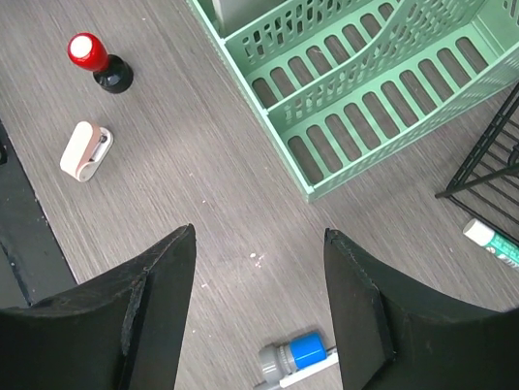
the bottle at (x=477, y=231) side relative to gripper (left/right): right
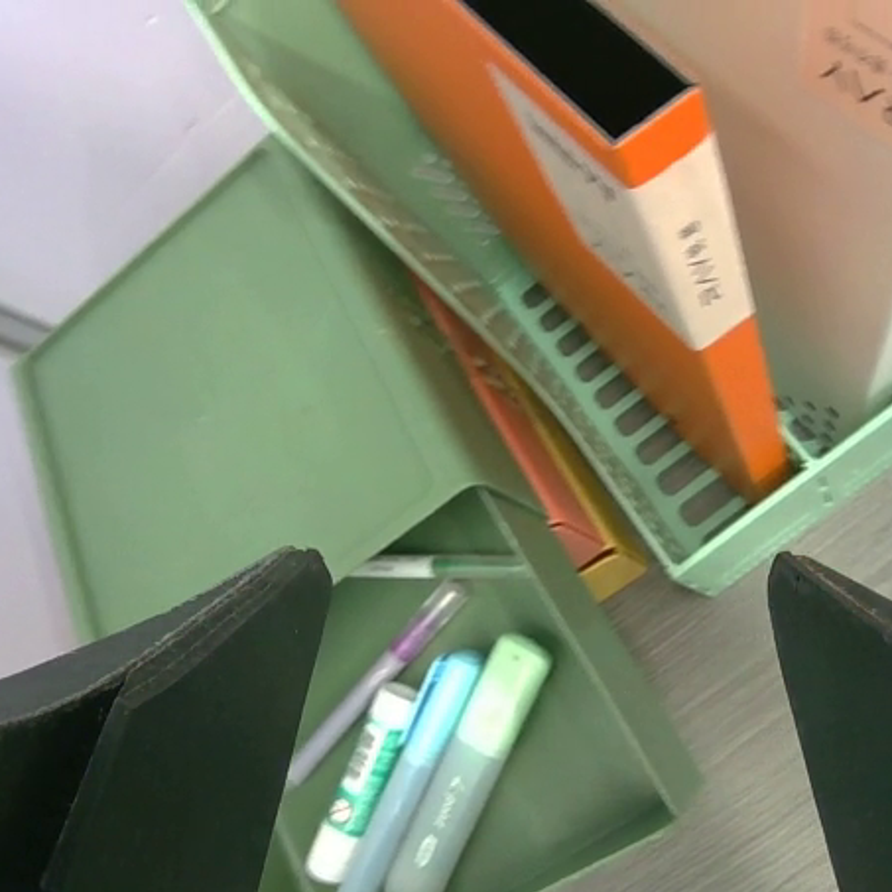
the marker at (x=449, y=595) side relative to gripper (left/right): left
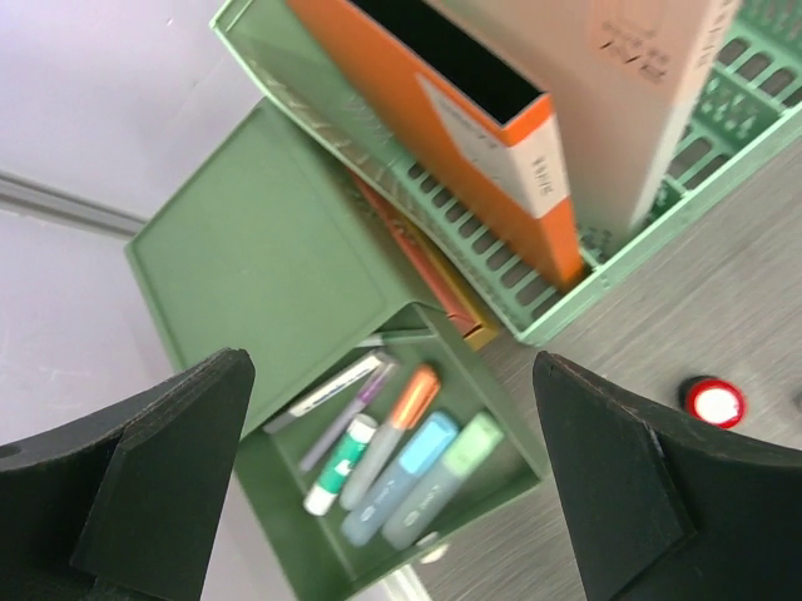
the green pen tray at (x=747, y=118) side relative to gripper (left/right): right
